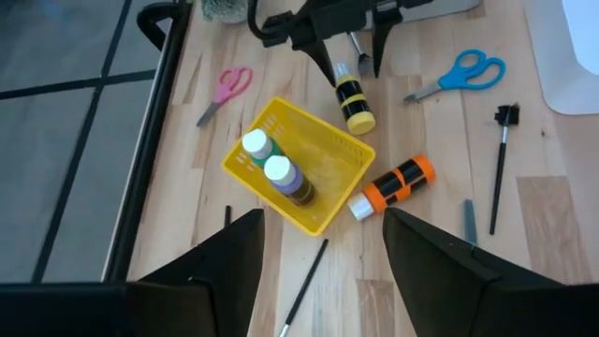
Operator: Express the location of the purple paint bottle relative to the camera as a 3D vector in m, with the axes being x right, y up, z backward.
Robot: (-0.015, -0.006, -0.293)
